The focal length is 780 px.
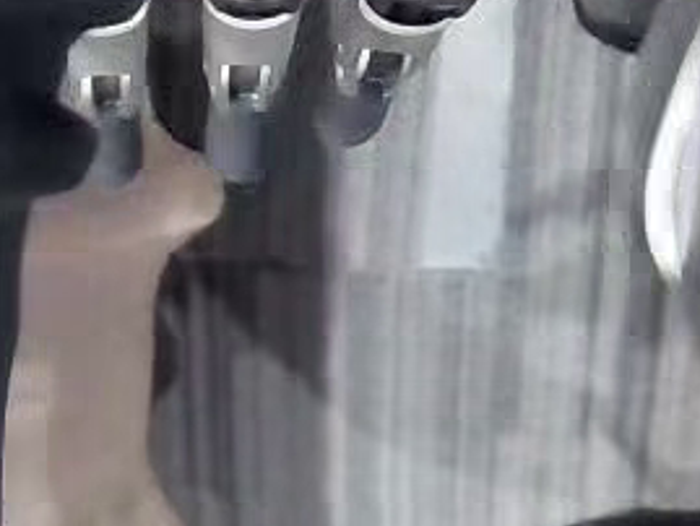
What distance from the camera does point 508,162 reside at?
2.088ft

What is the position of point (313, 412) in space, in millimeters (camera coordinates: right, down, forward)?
(-32, 133, 705)

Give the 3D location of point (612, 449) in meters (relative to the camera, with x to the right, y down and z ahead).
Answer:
(0.193, 0.143, 0.657)

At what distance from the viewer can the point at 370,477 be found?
0.705 m

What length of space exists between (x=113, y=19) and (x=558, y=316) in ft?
1.998

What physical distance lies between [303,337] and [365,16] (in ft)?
1.822

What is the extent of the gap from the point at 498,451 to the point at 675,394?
0.130 m

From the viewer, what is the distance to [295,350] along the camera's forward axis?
2.300 ft

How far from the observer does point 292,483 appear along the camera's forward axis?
72.2 cm

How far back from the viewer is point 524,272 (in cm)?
64.9

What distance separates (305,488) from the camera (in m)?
0.716

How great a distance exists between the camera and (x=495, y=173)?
0.640 metres

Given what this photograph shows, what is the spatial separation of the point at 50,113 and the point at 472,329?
0.619m

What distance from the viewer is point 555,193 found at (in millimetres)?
634

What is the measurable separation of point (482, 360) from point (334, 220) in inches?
6.41

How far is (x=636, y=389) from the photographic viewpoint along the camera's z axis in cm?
64.3

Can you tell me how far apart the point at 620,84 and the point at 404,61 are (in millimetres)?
479

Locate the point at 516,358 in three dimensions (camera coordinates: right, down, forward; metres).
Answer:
(0.125, 0.076, 0.661)
